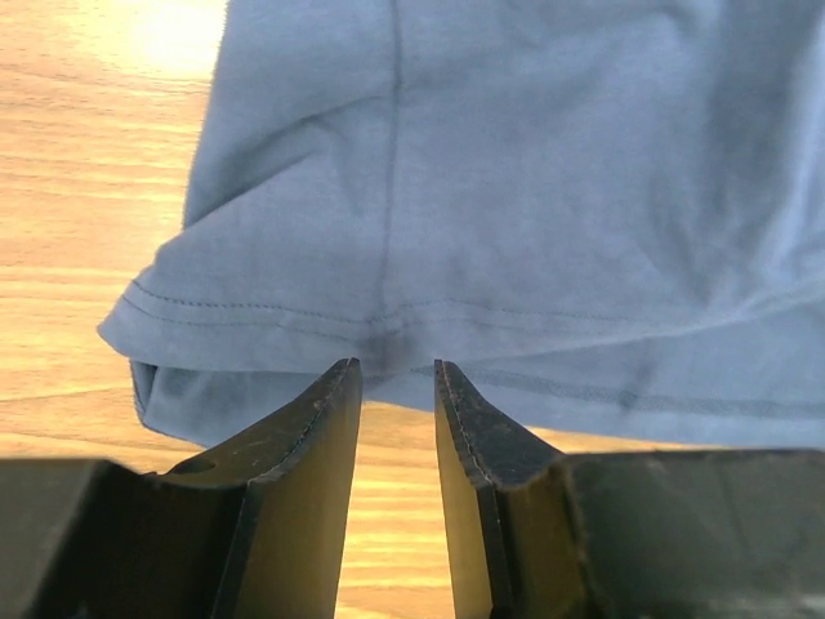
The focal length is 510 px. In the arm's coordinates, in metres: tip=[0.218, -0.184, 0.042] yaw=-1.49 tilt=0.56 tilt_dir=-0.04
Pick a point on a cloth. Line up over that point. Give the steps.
Cloth: at (554, 196)
Going straight down, the gripper lands at: (393, 338)
Offset right in the image ≈ 0.052 m
Offset up in the image ≈ 0.048 m
Image right, in the arm's axes = (cos(yaw), sin(yaw)) = (cos(-1.49), sin(-1.49)) = (0.081, -0.997)
Image up, in the arm's axes = (-sin(yaw), cos(yaw)) = (0.997, 0.081)
Move = offset right × image right + offset up × image up = 0.052 × (0.081, -0.997) + 0.048 × (0.997, 0.081) = (0.052, -0.048) m
Goal = tip + move = (0.218, -0.184) + (0.052, -0.048) = (0.270, -0.232) m
Distance to move = √(0.052² + (-0.048)²) = 0.071 m
Already lined up (within 0.02 m)? 0.071 ≥ 0.02, so no
